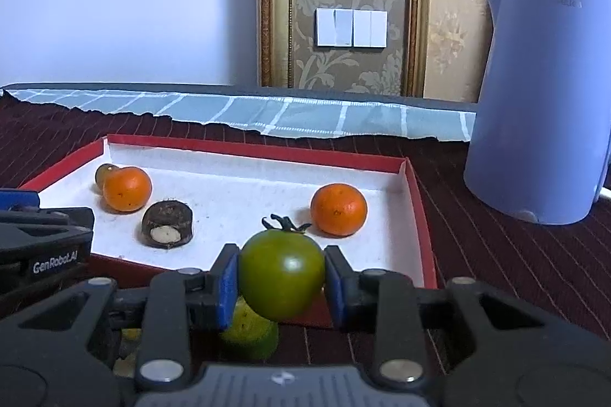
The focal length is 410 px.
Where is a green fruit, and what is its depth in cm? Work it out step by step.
Position in the image: (281, 270)
Edges: (244, 245), (318, 291)
Span in pixels = √((318 - 244)² + (291 - 245)²) = 87 px
True span ≈ 2.9 cm
Depth = focal length × true span / span in pixels = 410 × 2.9 / 87 = 13.7 cm
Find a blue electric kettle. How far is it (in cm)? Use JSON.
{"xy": [546, 141], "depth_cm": 30.3}
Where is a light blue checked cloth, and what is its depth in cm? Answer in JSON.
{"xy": [283, 116], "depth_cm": 58.8}
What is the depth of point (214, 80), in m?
1.048
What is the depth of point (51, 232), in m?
0.143
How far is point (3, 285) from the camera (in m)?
0.102
